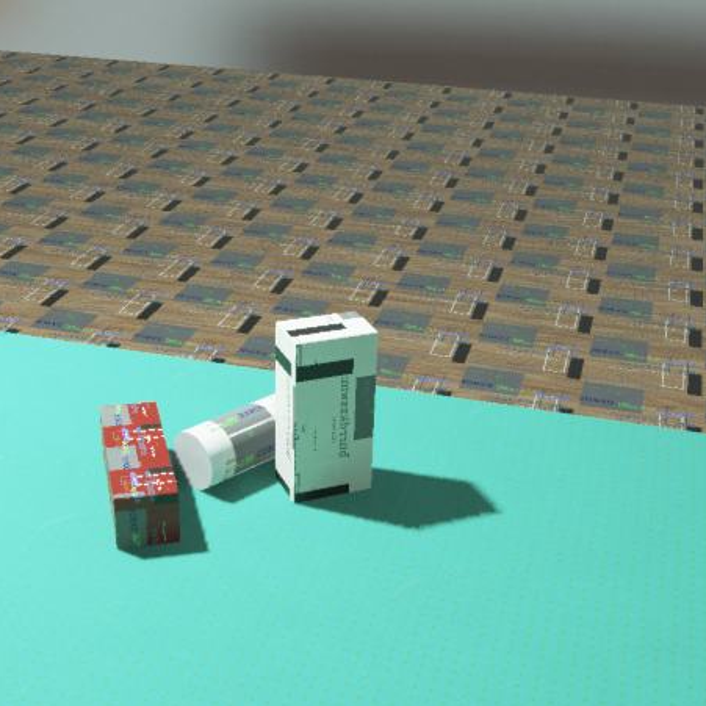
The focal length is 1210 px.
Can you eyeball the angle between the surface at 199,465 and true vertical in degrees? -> about 0°
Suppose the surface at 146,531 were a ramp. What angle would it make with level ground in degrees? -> about 90°
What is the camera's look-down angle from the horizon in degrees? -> about 25°
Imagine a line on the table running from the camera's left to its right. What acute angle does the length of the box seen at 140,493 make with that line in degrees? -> about 75°
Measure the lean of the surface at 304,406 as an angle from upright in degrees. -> about 0°
